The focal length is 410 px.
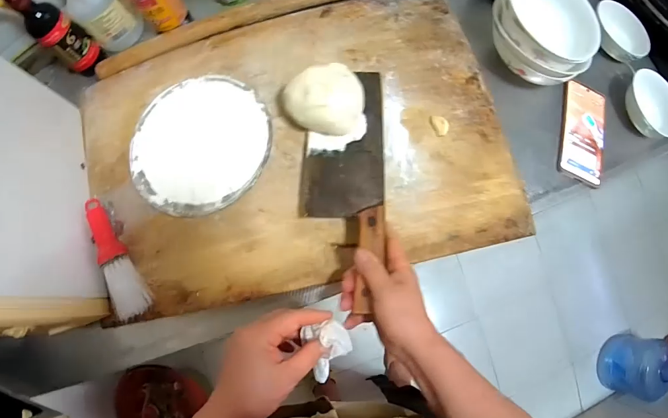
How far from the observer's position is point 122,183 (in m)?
0.520

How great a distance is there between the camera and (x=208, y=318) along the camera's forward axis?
0.503 meters

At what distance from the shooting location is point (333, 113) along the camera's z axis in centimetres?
47.1

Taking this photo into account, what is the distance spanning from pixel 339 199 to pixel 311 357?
0.190 metres

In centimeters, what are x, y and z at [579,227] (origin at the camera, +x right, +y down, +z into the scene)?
(89.8, 3.5, 129.3)

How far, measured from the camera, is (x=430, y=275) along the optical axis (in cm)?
126.8

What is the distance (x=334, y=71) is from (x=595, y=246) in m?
1.307

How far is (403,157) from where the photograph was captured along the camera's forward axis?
0.514 meters

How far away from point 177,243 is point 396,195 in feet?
0.935

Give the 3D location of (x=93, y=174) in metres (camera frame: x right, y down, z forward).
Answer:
(-0.355, -0.062, 0.532)

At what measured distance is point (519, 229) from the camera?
1.626 feet

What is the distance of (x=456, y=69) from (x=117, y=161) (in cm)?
50.2

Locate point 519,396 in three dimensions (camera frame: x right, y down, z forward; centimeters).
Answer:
(66.0, 61.2, 118.9)

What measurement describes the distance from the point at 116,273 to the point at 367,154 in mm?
347

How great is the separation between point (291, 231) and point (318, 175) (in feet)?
0.252

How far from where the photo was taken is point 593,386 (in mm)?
1231

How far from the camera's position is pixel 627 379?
1.169m

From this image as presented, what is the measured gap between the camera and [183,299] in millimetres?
480
